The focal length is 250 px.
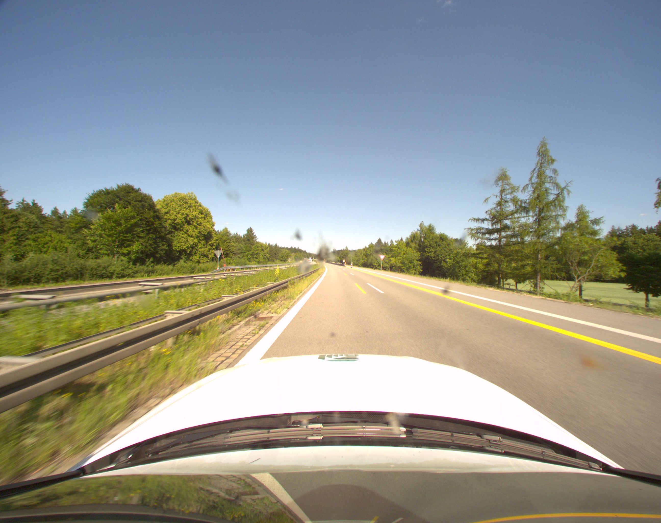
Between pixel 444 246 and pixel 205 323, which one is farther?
pixel 444 246

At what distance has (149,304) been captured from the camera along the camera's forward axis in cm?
436

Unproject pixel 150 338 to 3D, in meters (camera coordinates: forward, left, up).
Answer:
(3.20, 2.39, -1.00)

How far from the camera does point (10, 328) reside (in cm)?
256

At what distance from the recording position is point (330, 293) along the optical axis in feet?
39.8

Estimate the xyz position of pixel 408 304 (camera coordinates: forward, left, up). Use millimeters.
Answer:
(8520, -2527, -1512)

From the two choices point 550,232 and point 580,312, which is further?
point 550,232

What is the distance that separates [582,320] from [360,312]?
5450 mm

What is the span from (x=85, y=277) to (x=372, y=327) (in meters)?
21.5

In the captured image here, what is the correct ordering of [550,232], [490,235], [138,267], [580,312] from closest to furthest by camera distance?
[580,312] < [550,232] < [490,235] < [138,267]

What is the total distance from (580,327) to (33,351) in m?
8.68

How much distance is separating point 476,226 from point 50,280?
96.3 feet

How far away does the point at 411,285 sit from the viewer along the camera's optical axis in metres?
15.3

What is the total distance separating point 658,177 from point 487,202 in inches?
709

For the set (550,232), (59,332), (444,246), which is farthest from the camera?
(444,246)

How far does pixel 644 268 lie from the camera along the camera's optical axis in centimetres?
2394

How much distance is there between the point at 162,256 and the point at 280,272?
58.9 meters

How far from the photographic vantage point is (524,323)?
229 inches

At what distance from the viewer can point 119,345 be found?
2.74 m

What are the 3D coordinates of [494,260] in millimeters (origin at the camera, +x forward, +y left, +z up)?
(17813, -11469, -59)

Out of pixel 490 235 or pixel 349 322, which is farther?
pixel 490 235

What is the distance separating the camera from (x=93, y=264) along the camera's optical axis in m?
17.9

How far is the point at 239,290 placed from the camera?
7.18 meters
